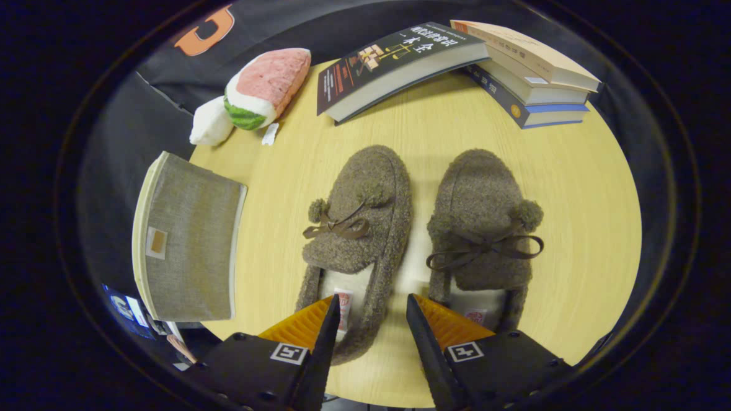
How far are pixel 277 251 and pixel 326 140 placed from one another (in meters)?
0.197

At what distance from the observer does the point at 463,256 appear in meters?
0.117

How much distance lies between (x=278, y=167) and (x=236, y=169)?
13.6 centimetres

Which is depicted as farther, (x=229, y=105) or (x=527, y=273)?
(x=229, y=105)

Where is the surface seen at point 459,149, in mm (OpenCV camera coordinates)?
(110, -77, 211)

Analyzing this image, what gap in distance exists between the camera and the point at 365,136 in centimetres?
26.3

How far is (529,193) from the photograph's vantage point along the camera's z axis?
164mm

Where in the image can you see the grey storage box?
(190,239)

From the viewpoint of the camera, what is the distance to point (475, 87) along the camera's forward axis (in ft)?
0.782

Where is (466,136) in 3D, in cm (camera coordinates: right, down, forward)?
(12.4, -10.2, 21.3)

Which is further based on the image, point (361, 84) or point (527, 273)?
point (361, 84)

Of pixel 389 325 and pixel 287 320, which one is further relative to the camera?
pixel 389 325

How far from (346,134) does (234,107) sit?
232 millimetres

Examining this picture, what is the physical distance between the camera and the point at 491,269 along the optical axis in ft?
0.335

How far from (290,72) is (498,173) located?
424 mm

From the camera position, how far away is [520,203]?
0.357ft

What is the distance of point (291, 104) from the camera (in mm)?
363

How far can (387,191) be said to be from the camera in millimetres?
161

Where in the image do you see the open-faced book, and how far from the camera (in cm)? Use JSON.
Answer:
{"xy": [398, 63], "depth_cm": 19.3}
